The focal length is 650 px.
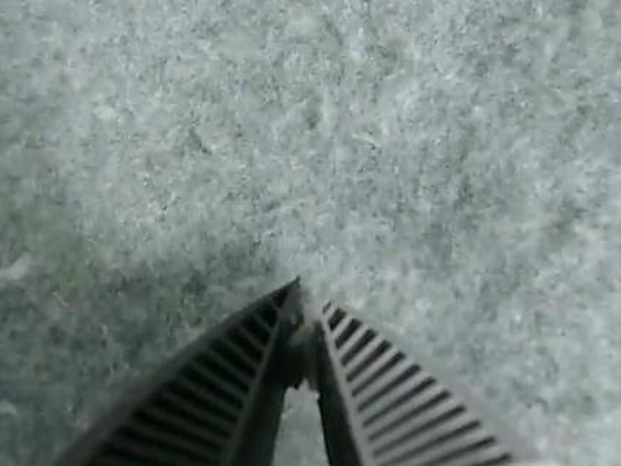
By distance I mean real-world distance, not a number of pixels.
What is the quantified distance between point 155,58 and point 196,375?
8.6cm

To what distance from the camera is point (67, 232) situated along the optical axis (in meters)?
0.156

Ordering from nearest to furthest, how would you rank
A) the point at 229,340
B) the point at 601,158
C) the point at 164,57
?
the point at 229,340, the point at 601,158, the point at 164,57

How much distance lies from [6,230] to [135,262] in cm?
3.3

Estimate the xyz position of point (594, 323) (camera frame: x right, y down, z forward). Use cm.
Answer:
(5.8, 1.8, 13.2)

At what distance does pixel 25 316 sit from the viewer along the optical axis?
0.155 metres

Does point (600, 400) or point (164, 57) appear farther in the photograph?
point (164, 57)

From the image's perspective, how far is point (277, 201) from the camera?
148 millimetres

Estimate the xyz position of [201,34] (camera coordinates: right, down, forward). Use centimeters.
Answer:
(-2.6, -4.8, 15.7)

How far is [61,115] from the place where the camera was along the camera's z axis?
0.161 m

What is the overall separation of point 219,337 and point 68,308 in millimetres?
56

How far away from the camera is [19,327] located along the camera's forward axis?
0.155m

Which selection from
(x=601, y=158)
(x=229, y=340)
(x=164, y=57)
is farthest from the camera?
(x=164, y=57)

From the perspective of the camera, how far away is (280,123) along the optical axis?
0.151 metres

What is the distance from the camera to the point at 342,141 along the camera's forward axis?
14.7 cm

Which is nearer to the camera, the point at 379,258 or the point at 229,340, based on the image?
the point at 229,340

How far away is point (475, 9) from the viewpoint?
0.479 feet

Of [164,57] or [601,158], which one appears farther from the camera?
[164,57]

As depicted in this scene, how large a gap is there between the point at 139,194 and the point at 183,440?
0.077m

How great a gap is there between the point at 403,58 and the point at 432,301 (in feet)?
0.182

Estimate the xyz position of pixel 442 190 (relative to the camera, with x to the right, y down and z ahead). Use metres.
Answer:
(0.029, -0.009, 0.142)

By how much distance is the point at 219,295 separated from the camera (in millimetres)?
147
